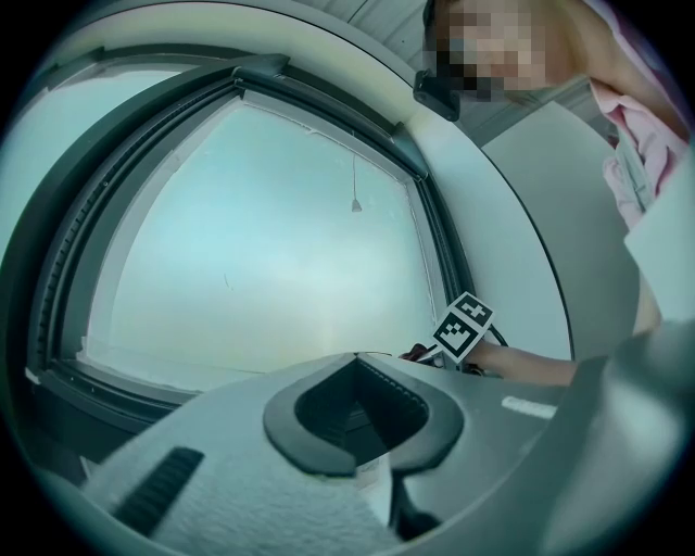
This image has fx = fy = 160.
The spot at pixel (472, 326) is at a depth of nineteen centimetres.
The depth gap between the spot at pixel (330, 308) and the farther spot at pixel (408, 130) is fifty-five centimetres.
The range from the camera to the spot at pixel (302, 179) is thirty-six centimetres.
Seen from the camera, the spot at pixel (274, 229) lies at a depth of twenty-eight centimetres.
